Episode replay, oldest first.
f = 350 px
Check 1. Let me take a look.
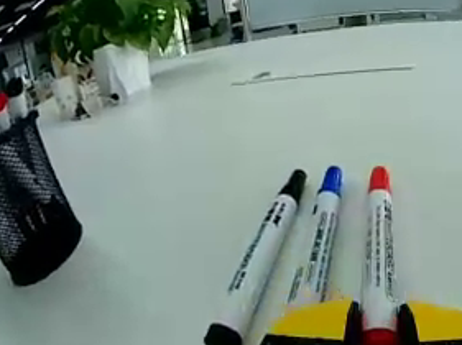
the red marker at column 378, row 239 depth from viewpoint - 141 millimetres
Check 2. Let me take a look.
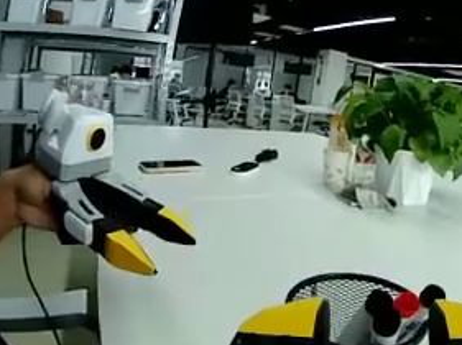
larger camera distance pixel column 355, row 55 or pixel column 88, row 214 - pixel column 355, row 55
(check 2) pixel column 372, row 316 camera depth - 156 millimetres
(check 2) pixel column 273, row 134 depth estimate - 1811 millimetres
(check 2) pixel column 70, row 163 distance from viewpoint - 314 millimetres
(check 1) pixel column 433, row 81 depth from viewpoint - 341 millimetres
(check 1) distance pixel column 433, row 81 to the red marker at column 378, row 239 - 294 millimetres
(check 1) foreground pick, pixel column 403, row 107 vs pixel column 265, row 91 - pixel column 403, row 107
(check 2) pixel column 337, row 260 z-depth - 458 millimetres
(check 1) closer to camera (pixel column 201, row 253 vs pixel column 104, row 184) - pixel column 201, row 253
